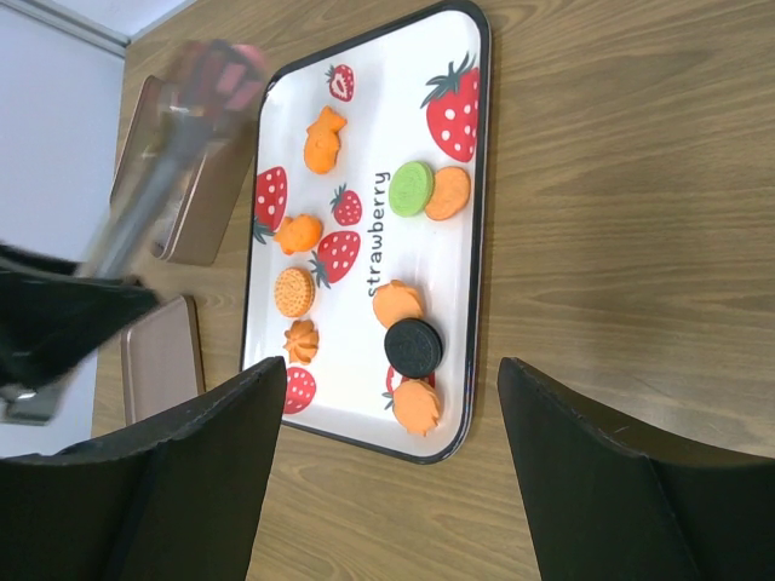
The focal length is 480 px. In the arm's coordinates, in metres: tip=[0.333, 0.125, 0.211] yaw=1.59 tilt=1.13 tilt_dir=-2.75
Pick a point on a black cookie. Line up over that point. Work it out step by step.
Black cookie: at (413, 341)
Spot straight below the gripper: (578, 345)
Error right in the image ≈ -0.111 m
Error up in the image ≈ 0.003 m
Image right, in the arm's axes = (cos(yaw), sin(yaw)) = (cos(1.59), sin(1.59)) = (-0.019, 1.000)
Image up, in the arm's axes = (-sin(yaw), cos(yaw)) = (-1.000, -0.019)
Move = error right * image right + error up * image up = -0.111 * (-0.019, 1.000) + 0.003 * (-1.000, -0.019) = (-0.001, -0.111) m
Target = tip + move = (0.333, 0.125) + (-0.001, -0.111) = (0.332, 0.014) m
Distance to move = sqrt((-0.001)^2 + (-0.111)^2) = 0.111 m
Already lined up (within 0.02 m)? 0.111 >= 0.02, so no
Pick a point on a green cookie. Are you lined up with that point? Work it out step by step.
Green cookie: at (409, 193)
Spot straight below the gripper: (578, 345)
Error right in the image ≈ -0.119 m
Error up in the image ≈ 0.120 m
Image right, in the arm's axes = (cos(yaw), sin(yaw)) = (cos(1.59), sin(1.59)) = (-0.019, 1.000)
Image up, in the arm's axes = (-sin(yaw), cos(yaw)) = (-1.000, -0.019)
Move = error right * image right + error up * image up = -0.119 * (-0.019, 1.000) + 0.120 * (-1.000, -0.019) = (-0.118, -0.121) m
Target = tip + move = (0.333, 0.125) + (-0.118, -0.121) = (0.215, 0.004) m
Distance to move = sqrt((-0.118)^2 + (-0.121)^2) = 0.169 m
Lined up (within 0.02 m)? 0.169 >= 0.02, so no
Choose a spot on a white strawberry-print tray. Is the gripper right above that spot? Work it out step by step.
White strawberry-print tray: at (407, 84)
Spot straight below the gripper: (578, 345)
Error right in the image ≈ -0.127 m
Error up in the image ≈ 0.219 m
Image right, in the arm's axes = (cos(yaw), sin(yaw)) = (cos(1.59), sin(1.59)) = (-0.019, 1.000)
Image up, in the arm's axes = (-sin(yaw), cos(yaw)) = (-1.000, -0.019)
Move = error right * image right + error up * image up = -0.127 * (-0.019, 1.000) + 0.219 * (-1.000, -0.019) = (-0.217, -0.131) m
Target = tip + move = (0.333, 0.125) + (-0.217, -0.131) = (0.116, -0.006) m
Distance to move = sqrt((-0.217)^2 + (-0.131)^2) = 0.253 m
Lined up (within 0.02 m)? 0.253 >= 0.02, so no
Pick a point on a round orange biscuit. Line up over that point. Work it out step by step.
Round orange biscuit: at (294, 287)
Spot straight below the gripper: (578, 345)
Error right in the image ≈ -0.253 m
Error up in the image ≈ 0.056 m
Image right, in the arm's axes = (cos(yaw), sin(yaw)) = (cos(1.59), sin(1.59)) = (-0.019, 1.000)
Image up, in the arm's axes = (-sin(yaw), cos(yaw)) = (-1.000, -0.019)
Move = error right * image right + error up * image up = -0.253 * (-0.019, 1.000) + 0.056 * (-1.000, -0.019) = (-0.051, -0.254) m
Target = tip + move = (0.333, 0.125) + (-0.051, -0.254) = (0.282, -0.129) m
Distance to move = sqrt((-0.051)^2 + (-0.254)^2) = 0.259 m
Already lined up (within 0.02 m)? 0.259 >= 0.02, so no
